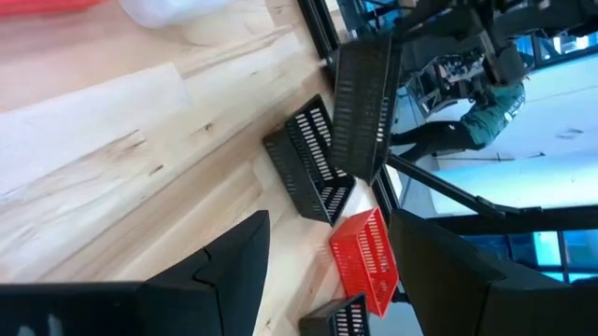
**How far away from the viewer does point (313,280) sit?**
Around 443 mm.

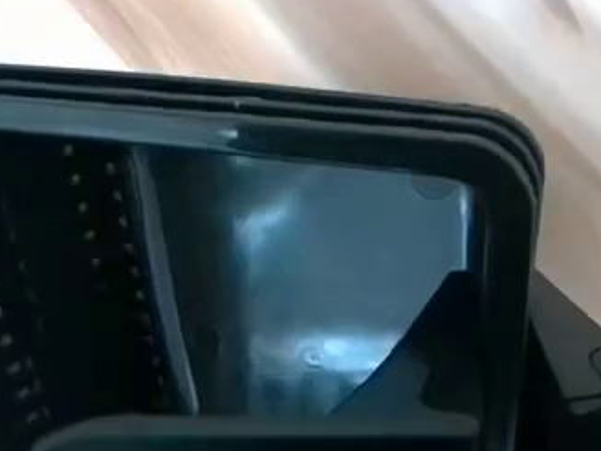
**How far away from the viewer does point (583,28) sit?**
Around 142 mm.

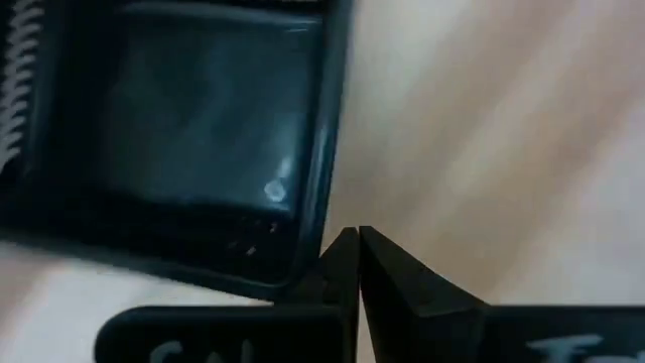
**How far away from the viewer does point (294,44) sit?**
Around 148 mm.

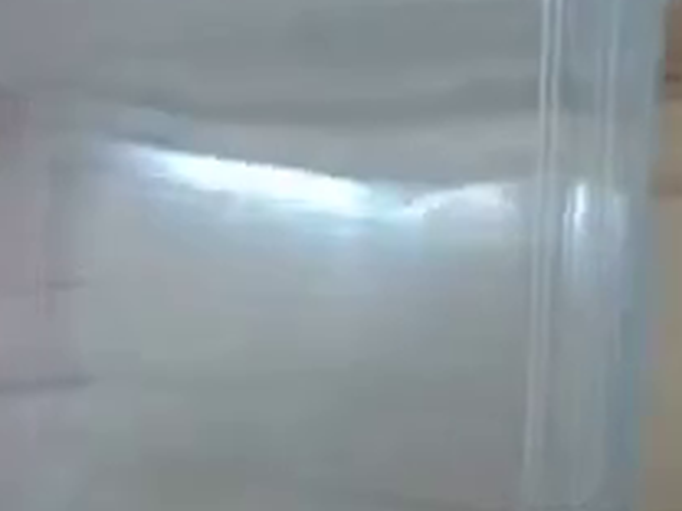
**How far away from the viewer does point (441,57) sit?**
Around 230 mm.

